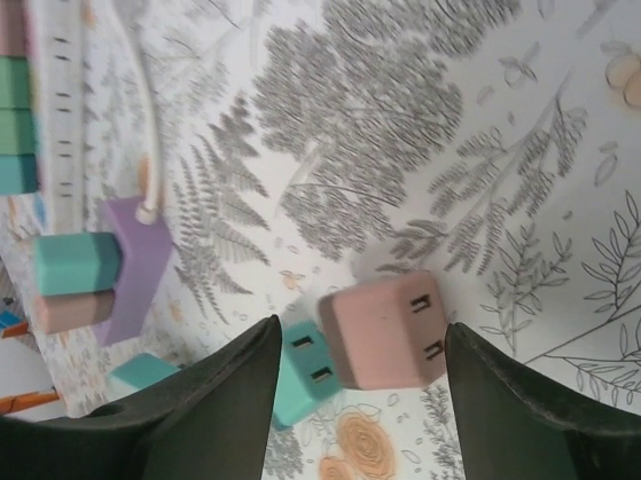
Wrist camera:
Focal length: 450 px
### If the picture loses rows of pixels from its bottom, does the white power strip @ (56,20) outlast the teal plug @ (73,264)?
Yes.

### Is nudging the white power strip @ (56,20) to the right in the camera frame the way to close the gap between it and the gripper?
Yes.

